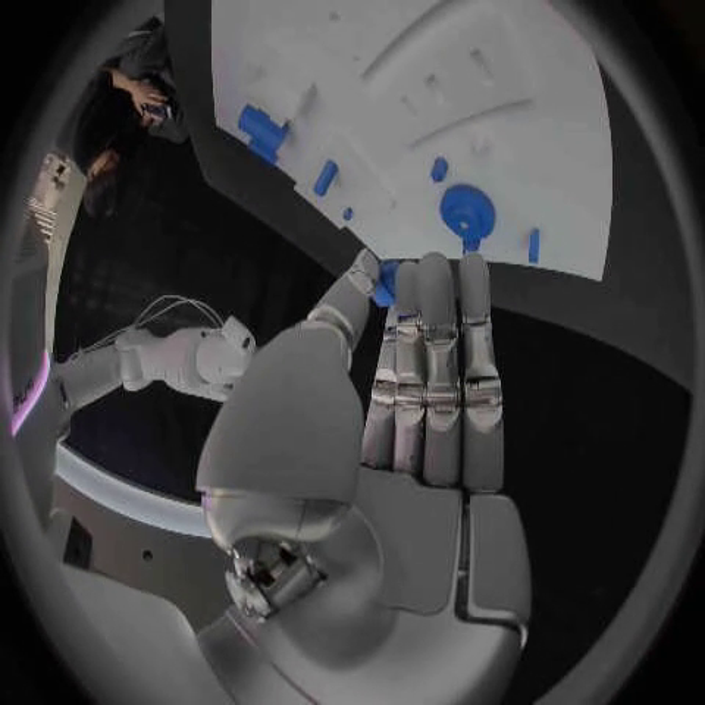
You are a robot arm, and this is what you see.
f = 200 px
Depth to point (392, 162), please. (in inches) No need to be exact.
7 in
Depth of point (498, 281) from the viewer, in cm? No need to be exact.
25 cm
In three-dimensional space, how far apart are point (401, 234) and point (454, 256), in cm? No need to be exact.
9 cm
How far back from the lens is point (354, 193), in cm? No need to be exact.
24 cm
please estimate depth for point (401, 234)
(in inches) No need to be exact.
11 in
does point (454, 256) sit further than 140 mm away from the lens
yes
